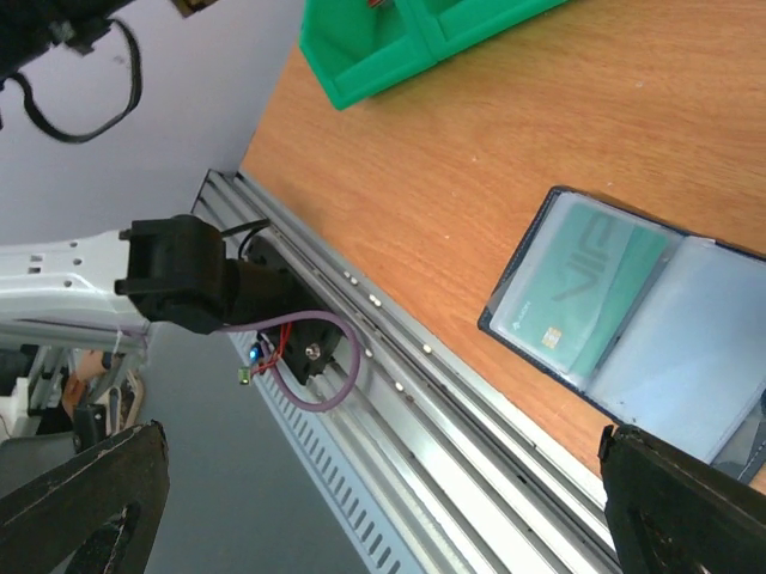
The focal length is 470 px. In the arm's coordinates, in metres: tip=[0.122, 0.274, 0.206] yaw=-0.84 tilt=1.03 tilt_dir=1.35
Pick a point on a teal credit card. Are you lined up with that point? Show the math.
Teal credit card: at (594, 268)
Going straight down, the gripper lands at: (662, 443)
Error right in the picture: about -0.015 m
Error up in the picture: about 0.091 m
Picture right, in the arm's axes = (cos(yaw), sin(yaw)) = (cos(-0.84), sin(-0.84)) = (0.667, -0.745)
Picture up, in the arm's axes = (-sin(yaw), cos(yaw)) = (0.745, 0.667)
Move = error right * picture right + error up * picture up = -0.015 * (0.667, -0.745) + 0.091 * (0.745, 0.667) = (0.058, 0.072) m
New position = tip + move = (0.122, 0.274) + (0.058, 0.072) = (0.180, 0.346) m
Length of the move = sqrt(0.058^2 + 0.072^2) = 0.092 m
Lined up (within 0.02 m)? 0.092 >= 0.02, so no
